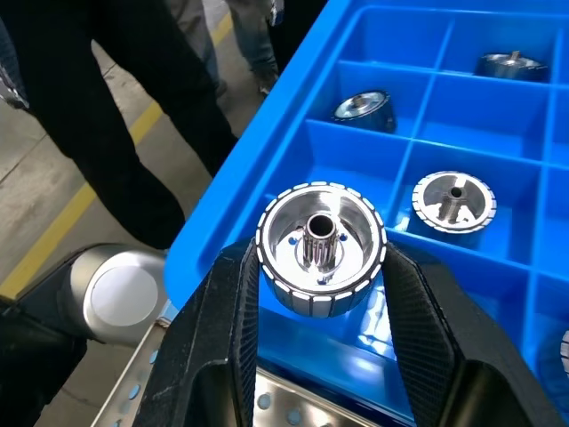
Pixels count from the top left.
**Question:** What's the front-to-back distance from the surface at (221, 338) to the surface at (481, 63), relative to the camera (inches)? Just the number.
**Answer:** 5.3

**Question:** camera to the surface at (542, 256) distance pls
In inches, please. Just the number.
**Answer:** 6.1

**Question:** What distance separates the surface at (360, 368) from the camera (inches)? Just the number.
**Answer:** 4.3

**Question:** At what distance from the camera does the surface at (557, 63) appear (inches)? Just the number.
**Answer:** 6.8

**Question:** Which lies at a shorter distance from the camera: the surface at (311, 60) or the surface at (130, 297)?
**Answer:** surface at (311, 60)

**Question:** What distance is there between the surface at (221, 338) and the surface at (557, 63) (inches)? Just the number.
**Answer:** 8.3

